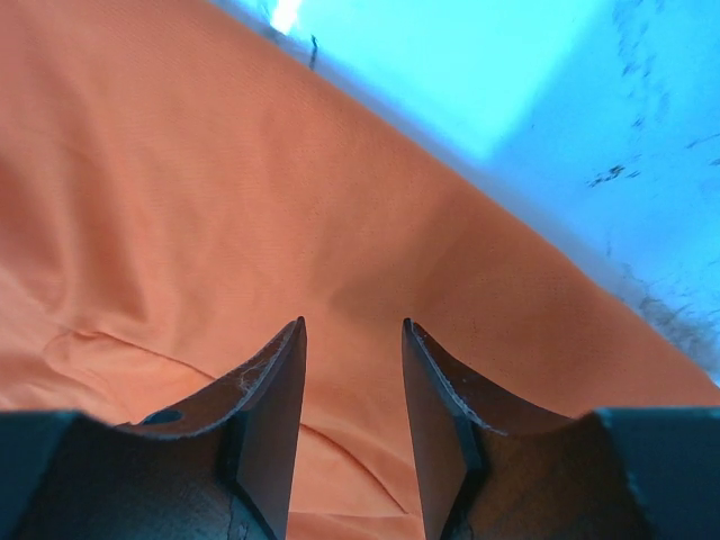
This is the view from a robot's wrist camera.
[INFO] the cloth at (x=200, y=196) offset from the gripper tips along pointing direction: 1.9 in.
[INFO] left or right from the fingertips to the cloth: Left.
